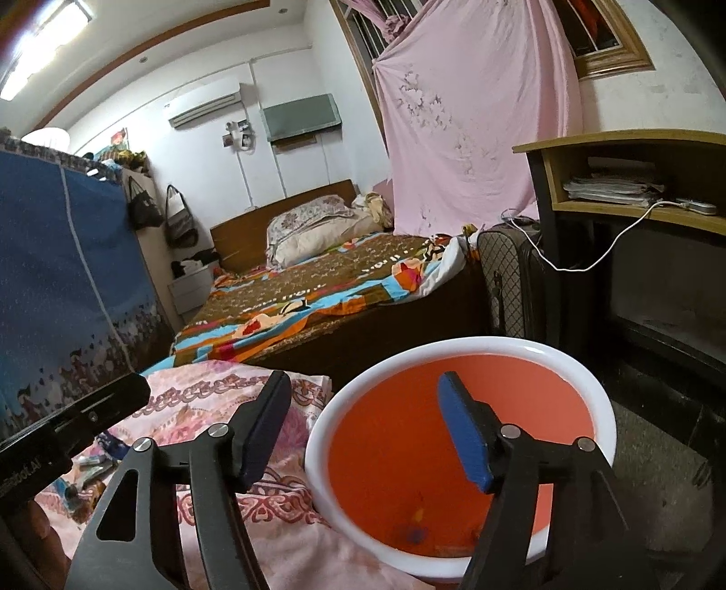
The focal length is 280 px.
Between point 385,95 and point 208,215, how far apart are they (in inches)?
74.94

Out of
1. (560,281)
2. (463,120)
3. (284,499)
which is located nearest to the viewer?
(284,499)

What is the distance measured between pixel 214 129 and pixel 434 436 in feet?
9.88

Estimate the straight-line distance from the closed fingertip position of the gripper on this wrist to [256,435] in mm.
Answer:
64

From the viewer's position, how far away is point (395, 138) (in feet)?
5.16

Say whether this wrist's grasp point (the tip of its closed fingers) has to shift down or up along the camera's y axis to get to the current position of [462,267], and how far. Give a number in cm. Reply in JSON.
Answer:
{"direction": "up", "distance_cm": 13.9}

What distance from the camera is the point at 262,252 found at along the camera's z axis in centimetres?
243.8

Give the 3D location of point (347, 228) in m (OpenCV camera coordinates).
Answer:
(-0.096, -0.574, 2.094)

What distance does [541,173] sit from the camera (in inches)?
17.99

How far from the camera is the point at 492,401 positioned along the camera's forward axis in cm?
31.0

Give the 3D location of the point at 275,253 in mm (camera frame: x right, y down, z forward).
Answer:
(-640, -376, 2037)

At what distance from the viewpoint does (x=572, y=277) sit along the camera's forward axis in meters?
0.52

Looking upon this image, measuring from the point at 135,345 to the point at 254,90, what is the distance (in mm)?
2578

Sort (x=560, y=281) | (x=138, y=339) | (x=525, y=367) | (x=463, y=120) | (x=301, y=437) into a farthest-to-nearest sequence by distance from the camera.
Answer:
(x=138, y=339) → (x=463, y=120) → (x=560, y=281) → (x=525, y=367) → (x=301, y=437)

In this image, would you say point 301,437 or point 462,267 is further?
point 462,267

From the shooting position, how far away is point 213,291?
1853 millimetres

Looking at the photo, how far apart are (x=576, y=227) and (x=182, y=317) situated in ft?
8.30

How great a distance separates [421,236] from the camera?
1491 millimetres

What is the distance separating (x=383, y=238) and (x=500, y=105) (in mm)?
1125

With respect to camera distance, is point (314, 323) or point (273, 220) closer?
point (314, 323)

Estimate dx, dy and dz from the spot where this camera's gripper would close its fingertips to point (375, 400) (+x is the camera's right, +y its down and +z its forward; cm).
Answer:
(1.7, 7.5, 17.7)

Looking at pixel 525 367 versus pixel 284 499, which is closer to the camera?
pixel 284 499

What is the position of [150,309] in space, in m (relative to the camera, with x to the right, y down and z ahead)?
(-1.392, 0.042, 1.482)

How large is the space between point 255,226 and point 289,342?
80.29 inches

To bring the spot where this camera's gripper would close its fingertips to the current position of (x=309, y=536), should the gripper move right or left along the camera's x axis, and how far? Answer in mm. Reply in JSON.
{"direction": "left", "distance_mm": 29}

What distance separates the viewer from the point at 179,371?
340 millimetres

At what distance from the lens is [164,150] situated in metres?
1.98
